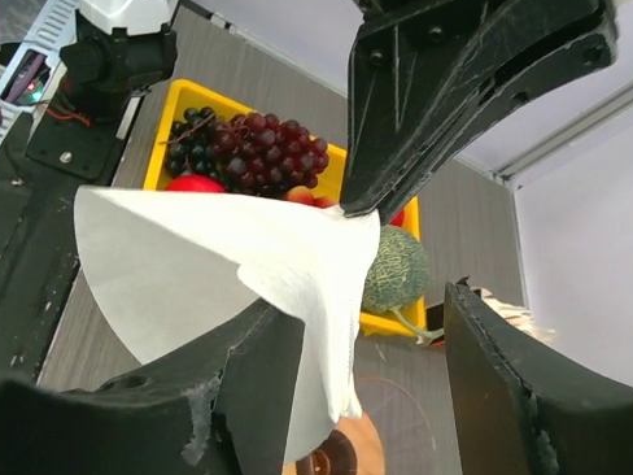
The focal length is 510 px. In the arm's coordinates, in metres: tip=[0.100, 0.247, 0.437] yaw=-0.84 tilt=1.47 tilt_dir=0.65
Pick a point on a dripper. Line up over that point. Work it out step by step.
Dripper: at (341, 466)
Going straight down, the gripper lands at: (346, 307)
Offset right in the image ≈ 0.183 m
Offset up in the image ≈ -0.001 m
Image right, in the arm's axes = (cos(yaw), sin(yaw)) = (cos(-0.84), sin(-0.84)) = (0.667, -0.745)
Image up, in the arm's axes = (-sin(yaw), cos(yaw)) = (0.745, 0.667)
Move = offset right × image right + offset up × image up = 0.183 × (0.667, -0.745) + (-0.001) × (0.745, 0.667) = (0.121, -0.137) m
Target = tip + move = (0.100, 0.247) + (0.121, -0.137) = (0.221, 0.110) m
Distance to move = √(0.121² + (-0.137)²) = 0.183 m
Already lined up (within 0.02 m)? 0.183 ≥ 0.02, so no
